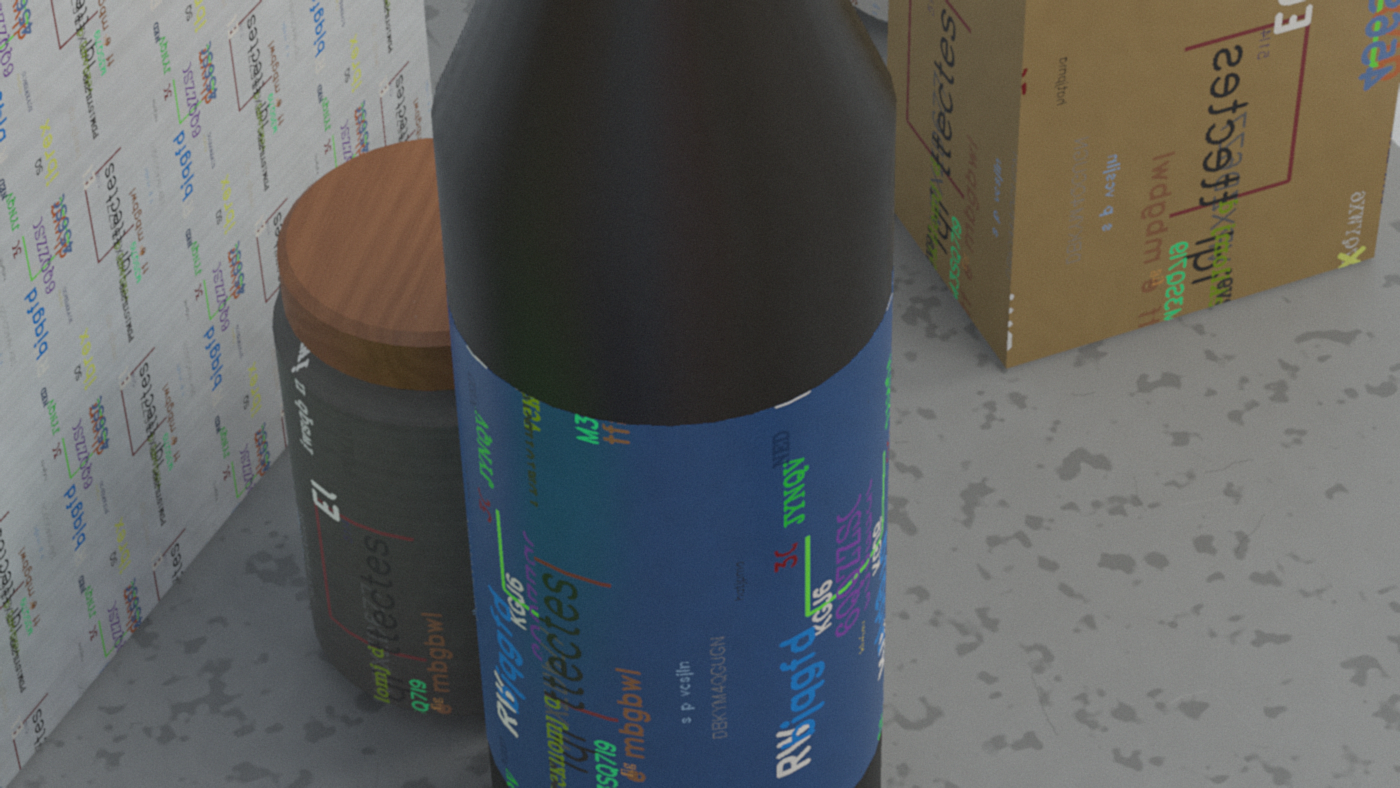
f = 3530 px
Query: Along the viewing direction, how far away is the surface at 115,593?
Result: 73.3 cm.
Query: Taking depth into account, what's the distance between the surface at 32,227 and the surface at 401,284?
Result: 7.0 cm.
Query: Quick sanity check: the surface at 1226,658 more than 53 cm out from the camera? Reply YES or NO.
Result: YES.
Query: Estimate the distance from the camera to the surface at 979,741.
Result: 72.0 cm.
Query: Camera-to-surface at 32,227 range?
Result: 66.1 cm.
